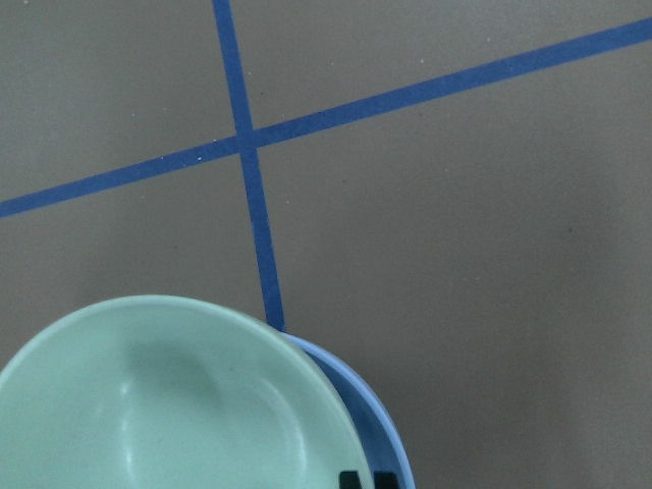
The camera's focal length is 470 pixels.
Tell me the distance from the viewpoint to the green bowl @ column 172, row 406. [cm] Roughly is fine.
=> About 19 cm
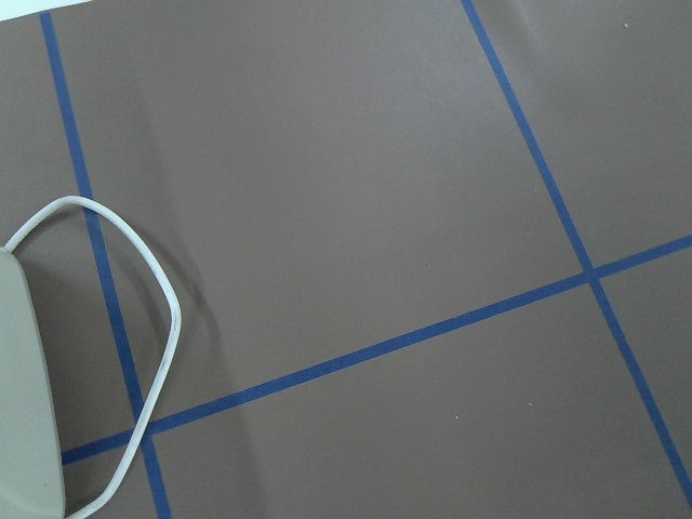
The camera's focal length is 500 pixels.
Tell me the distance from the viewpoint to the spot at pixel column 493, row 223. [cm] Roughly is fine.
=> About 45 cm
